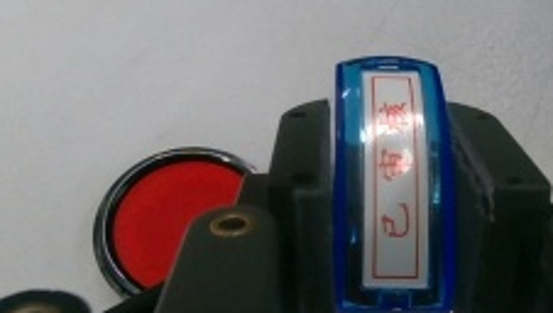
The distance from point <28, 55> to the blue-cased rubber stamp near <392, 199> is 21.9 centimetres.
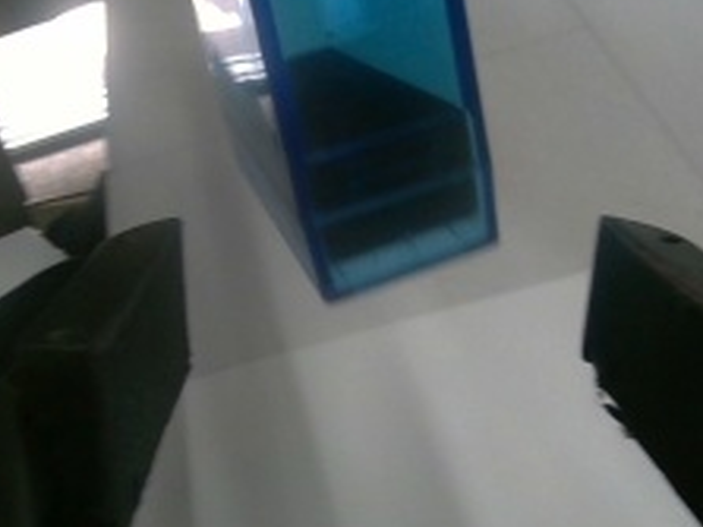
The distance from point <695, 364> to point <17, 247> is 28.4 centimetres.
